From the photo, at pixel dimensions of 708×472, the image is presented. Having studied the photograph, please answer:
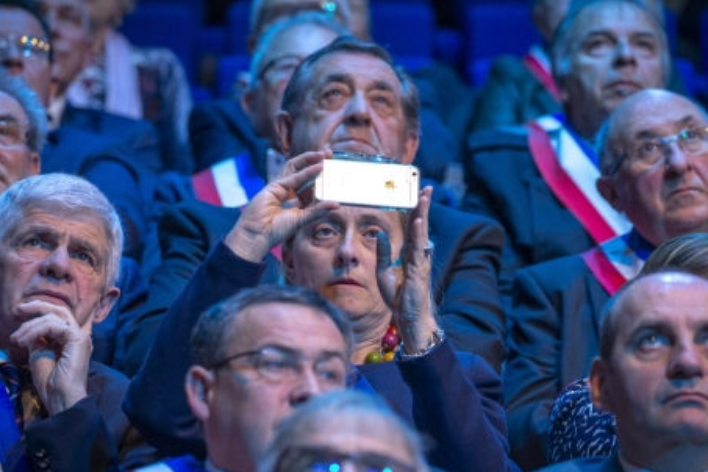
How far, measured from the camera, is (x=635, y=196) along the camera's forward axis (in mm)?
6865

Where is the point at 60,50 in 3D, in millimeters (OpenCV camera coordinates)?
(-926, -584, 9067)

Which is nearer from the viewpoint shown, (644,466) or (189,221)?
(644,466)

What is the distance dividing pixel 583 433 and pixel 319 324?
88 centimetres

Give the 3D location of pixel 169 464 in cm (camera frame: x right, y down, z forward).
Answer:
(-29, 36, 455)

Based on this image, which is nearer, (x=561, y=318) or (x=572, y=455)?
(x=572, y=455)

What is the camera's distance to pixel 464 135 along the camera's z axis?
9.62 m

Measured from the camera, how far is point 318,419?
376 centimetres

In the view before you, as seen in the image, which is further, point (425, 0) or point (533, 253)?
point (425, 0)

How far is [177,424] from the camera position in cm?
492

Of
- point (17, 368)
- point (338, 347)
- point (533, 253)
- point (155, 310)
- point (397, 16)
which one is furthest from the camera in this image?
point (397, 16)

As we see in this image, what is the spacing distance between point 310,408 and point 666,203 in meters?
3.06

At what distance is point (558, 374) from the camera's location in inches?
252

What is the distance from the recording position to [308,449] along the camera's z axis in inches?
146

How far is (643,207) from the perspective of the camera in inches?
269

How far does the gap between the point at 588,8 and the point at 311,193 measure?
3320mm

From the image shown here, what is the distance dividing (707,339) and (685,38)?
23.2ft

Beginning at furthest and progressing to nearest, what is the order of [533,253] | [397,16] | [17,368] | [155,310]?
[397,16] > [533,253] > [155,310] > [17,368]

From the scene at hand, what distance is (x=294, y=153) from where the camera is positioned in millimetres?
6748

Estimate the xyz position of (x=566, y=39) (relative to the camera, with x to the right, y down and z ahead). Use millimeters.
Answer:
(630, -581, 8529)

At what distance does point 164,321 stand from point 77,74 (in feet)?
14.2

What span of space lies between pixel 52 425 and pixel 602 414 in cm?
102

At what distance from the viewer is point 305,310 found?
4526 millimetres
